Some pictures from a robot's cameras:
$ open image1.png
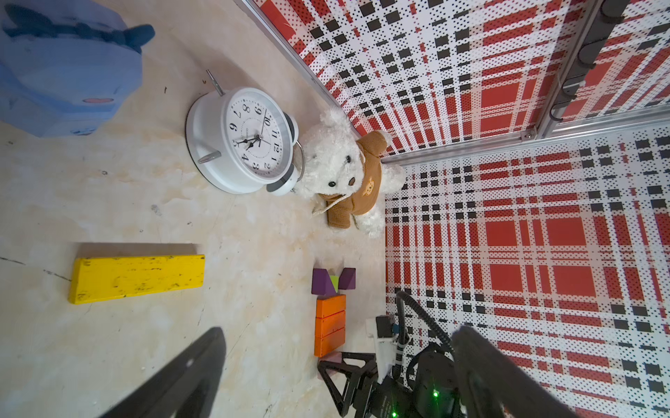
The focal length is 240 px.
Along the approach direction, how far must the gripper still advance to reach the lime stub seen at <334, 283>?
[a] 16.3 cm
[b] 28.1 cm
[b] 28.1 cm
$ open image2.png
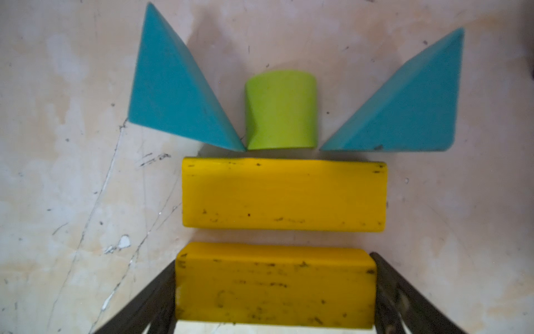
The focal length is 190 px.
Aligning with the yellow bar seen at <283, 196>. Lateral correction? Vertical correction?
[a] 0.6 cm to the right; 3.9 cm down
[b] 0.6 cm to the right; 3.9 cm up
[b] 0.6 cm to the right; 3.9 cm up
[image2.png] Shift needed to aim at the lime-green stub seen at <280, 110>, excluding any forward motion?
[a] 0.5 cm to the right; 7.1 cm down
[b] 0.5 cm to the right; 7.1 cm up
[b] 0.5 cm to the right; 7.1 cm up
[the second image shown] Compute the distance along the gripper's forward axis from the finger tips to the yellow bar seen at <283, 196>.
0.6 cm
